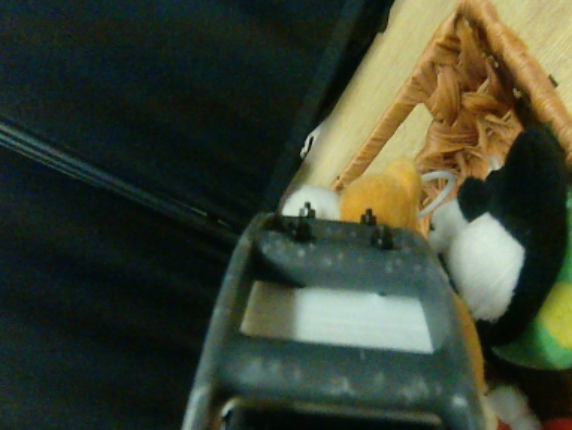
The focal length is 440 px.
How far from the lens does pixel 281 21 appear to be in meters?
0.477

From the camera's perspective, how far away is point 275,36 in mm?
486

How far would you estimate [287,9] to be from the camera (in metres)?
0.471

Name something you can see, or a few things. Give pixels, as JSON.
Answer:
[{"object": "tan-orange toy", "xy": [381, 194]}]

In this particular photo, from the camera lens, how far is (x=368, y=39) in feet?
1.660

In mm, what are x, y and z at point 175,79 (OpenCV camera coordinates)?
(-119, -140, 507)

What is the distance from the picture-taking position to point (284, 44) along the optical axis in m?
0.490

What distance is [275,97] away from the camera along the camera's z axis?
525 mm

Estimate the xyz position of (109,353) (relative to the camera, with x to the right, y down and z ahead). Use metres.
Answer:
(-0.214, 0.168, 0.575)

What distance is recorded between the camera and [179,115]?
20.93 inches

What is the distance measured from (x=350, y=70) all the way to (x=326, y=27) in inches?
2.32

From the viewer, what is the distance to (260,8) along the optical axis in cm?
46.7
